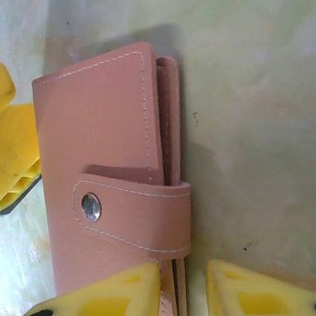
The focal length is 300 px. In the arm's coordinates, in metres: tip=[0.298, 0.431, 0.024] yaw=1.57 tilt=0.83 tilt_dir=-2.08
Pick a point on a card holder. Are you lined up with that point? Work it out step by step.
Card holder: pixel (95, 143)
Spot straight below the gripper: (183, 274)
Error right in the image ≈ -0.030 m
Error up in the image ≈ 0.041 m
Image right, in the arm's axes = (cos(yaw), sin(yaw)) = (cos(1.57), sin(1.57)) = (0.001, 1.000)
Image up, in the arm's axes = (-sin(yaw), cos(yaw)) = (-1.000, 0.001)
Move = error right × image right + error up × image up = -0.030 × (0.001, 1.000) + 0.041 × (-1.000, 0.001) = (-0.041, -0.030) m
Goal = tip + move = (0.298, 0.431) + (-0.041, -0.030) = (0.257, 0.401) m
Distance to move = √((-0.041)² + (-0.030)²) = 0.051 m
Lined up (within 0.02 m)? 0.051 ≥ 0.02, so no
